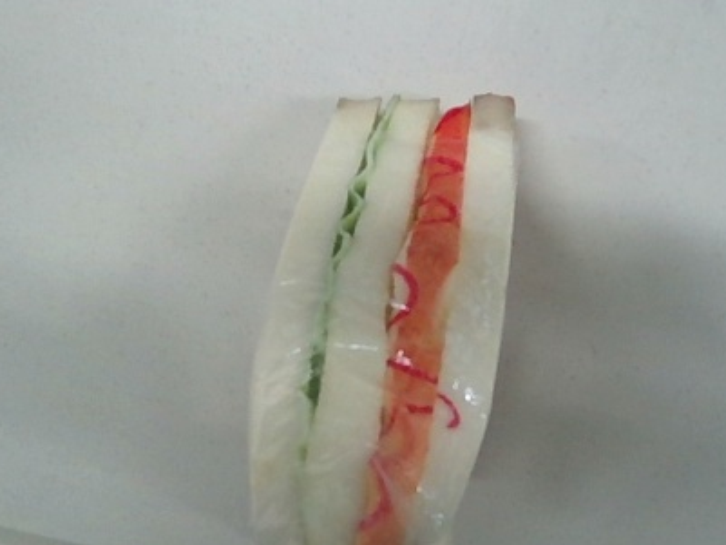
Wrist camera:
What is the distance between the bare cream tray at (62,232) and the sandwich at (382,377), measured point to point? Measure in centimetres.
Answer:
14.2 cm
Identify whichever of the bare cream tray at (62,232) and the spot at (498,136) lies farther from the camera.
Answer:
The bare cream tray at (62,232)
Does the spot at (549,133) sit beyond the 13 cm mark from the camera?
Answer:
Yes
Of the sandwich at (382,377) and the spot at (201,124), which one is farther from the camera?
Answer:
The spot at (201,124)
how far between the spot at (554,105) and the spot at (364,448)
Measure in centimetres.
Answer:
12.0 cm
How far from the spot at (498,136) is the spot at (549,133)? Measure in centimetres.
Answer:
3.5 cm
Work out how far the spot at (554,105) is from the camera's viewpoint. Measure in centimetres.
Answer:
19.8 cm
